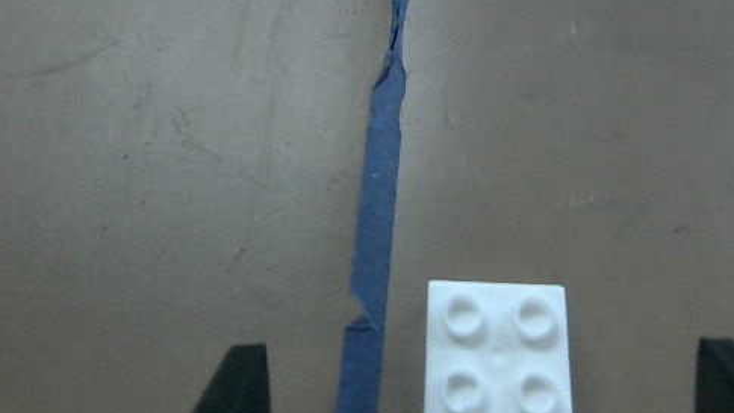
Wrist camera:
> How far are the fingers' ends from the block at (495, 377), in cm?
0.9 cm
